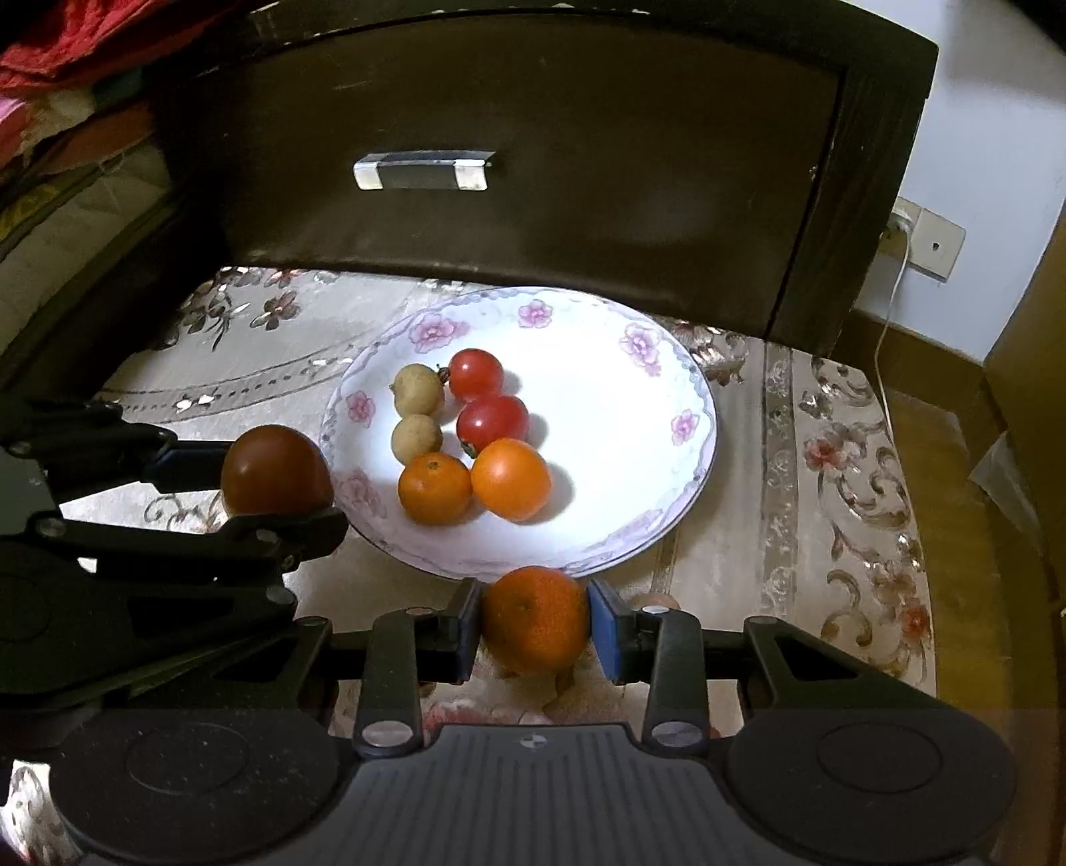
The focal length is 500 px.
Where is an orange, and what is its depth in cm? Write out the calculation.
Pixel: (534, 611)
Edge pixels: (535, 566), (535, 673)
Apparent size = 673 − 566 = 107 px
Actual size ≈ 2.9 cm
Distance = focal length × actual size ÷ apparent size = 500 × 2.9 ÷ 107 = 13.6 cm
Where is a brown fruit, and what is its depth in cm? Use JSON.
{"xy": [275, 470], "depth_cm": 14.6}
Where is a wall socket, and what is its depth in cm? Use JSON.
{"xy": [931, 236], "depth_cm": 45.7}
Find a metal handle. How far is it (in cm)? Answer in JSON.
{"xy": [405, 170], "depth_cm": 24.9}
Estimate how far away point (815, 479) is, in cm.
22.7
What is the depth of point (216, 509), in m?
0.23
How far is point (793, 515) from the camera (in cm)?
21.5
